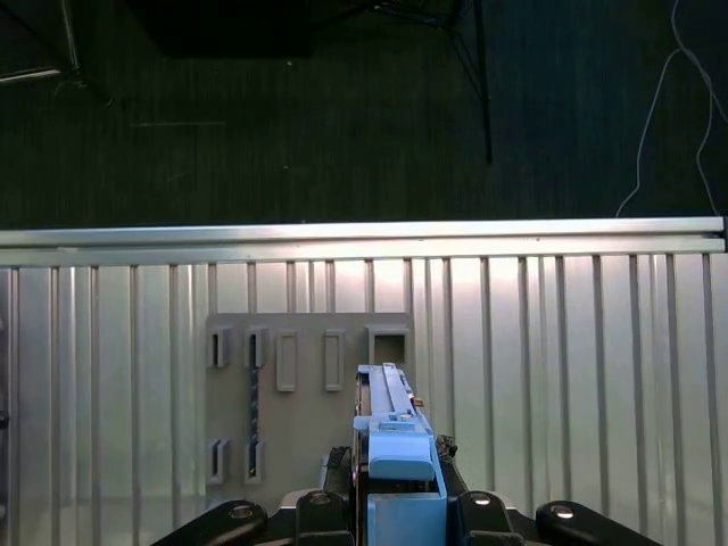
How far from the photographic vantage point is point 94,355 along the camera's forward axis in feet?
1.477

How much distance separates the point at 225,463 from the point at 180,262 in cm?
20.2

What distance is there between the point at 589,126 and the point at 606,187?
0.184 metres

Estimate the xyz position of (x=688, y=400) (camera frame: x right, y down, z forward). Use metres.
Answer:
(0.342, 0.128, 0.468)

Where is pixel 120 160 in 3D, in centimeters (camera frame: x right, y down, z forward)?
(-68.2, -33.3, 125.9)

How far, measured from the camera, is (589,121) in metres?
1.313

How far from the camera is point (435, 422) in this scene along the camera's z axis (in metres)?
0.458

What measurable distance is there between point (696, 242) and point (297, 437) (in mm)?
462

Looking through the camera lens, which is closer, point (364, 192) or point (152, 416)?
point (152, 416)

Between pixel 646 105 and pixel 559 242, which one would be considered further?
pixel 646 105

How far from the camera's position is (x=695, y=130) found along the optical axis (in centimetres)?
133.1

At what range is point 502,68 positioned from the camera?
1.302 metres

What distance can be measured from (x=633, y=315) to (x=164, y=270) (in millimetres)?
485

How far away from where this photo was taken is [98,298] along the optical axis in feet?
1.479

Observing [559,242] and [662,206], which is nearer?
[559,242]

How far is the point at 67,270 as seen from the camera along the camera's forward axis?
449 millimetres

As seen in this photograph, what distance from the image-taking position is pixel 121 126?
1.261m

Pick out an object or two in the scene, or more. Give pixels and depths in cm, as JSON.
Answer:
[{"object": "slatted table", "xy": [569, 377], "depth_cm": 46.5}, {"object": "grey fixture plate", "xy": [308, 445], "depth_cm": 44.4}, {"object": "dark floor", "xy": [342, 114], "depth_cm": 128.4}]
